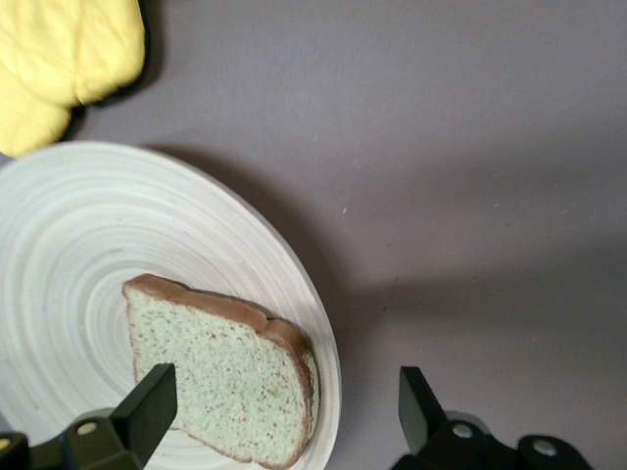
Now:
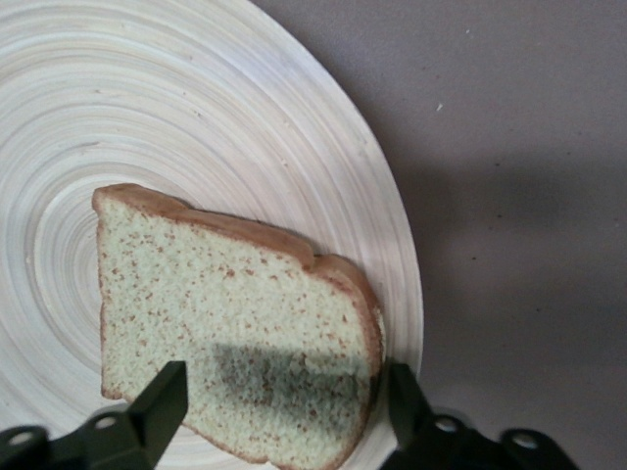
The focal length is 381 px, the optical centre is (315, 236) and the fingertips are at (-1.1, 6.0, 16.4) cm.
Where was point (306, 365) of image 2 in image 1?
[265, 394]
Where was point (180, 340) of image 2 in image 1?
[187, 380]
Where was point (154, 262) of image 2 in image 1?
[165, 330]
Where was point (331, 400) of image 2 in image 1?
[284, 416]
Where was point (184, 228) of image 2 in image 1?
[182, 308]
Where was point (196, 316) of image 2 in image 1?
[195, 364]
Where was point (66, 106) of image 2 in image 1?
[100, 228]
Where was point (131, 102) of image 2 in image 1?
[141, 224]
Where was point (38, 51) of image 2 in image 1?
[80, 198]
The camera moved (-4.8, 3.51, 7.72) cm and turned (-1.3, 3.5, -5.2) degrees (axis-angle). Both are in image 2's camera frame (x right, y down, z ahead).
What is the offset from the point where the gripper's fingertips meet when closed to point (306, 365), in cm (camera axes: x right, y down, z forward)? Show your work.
Match in image 1: (265, 394)
Lens distortion: small
Corrected for the turn = (265, 394) rotated by (1.3, -3.5, 5.2) degrees = (228, 379)
Shift in x = 228 - 306 = -78 px
Pixels from centre = 228 - 315 = -87 px
Depth = (focal length * move right - pixels from centre * move ahead) / shift = (381 * (-4.8) - (-87) * 7.72) / (-78) = (-1828.8 - (-671.64)) / (-78) = -1157.16 / (-78) = 14.8 cm
Right of the camera = (x - centre x) * depth / focal length = (306 - 315) * 14.8 / 381 = -0.3 cm
Down from the camera = (y - centre y) * depth / focal length = (365 - 236) * 14.8 / 381 = 5.0 cm
From the fingertips = (right, down, depth) - fingertips = (-0.3, 5.0, 14.8) - (-1.1, 6.0, 16.4) = (0.8, -1.0, -1.6) cm
Between the fingers? maybe
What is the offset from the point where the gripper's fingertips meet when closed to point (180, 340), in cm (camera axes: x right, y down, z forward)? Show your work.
Match in image 1: (187, 380)
Lens distortion: small
Corrected for the turn = (187, 380) rotated by (1.3, -3.5, 5.2) degrees = (149, 360)
Shift in x = 149 - 180 = -31 px
Pixels from centre = 149 - 315 = -166 px
Depth = (focal length * move right - pixels from centre * move ahead) / shift = (381 * (-4.8) - (-166) * 7.72) / (-31) = (-1828.8 - (-1281.52)) / (-31) = -547.28 / (-31) = 17.7 cm
Right of the camera = (x - centre x) * depth / focal length = (180 - 315) * 17.7 / 381 = -6.3 cm
Down from the camera = (y - centre y) * depth / focal length = (340 - 236) * 17.7 / 381 = 4.8 cm
From the fingertips = (right, down, depth) - fingertips = (-6.3, 4.8, 17.7) - (-1.1, 6.0, 16.4) = (-5.2, -1.2, 1.3) cm
Between the fingers? no
